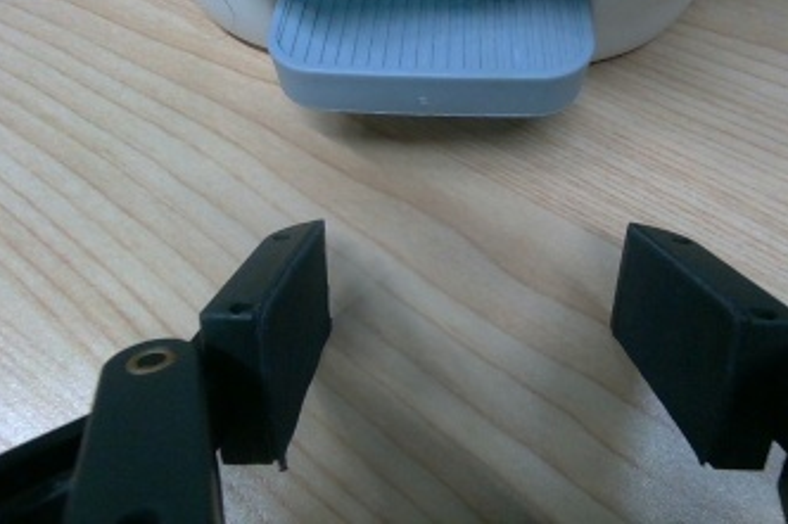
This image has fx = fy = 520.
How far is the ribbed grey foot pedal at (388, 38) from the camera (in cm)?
10.7
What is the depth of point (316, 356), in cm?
9.1
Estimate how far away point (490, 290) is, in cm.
11.2
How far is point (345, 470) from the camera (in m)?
0.094
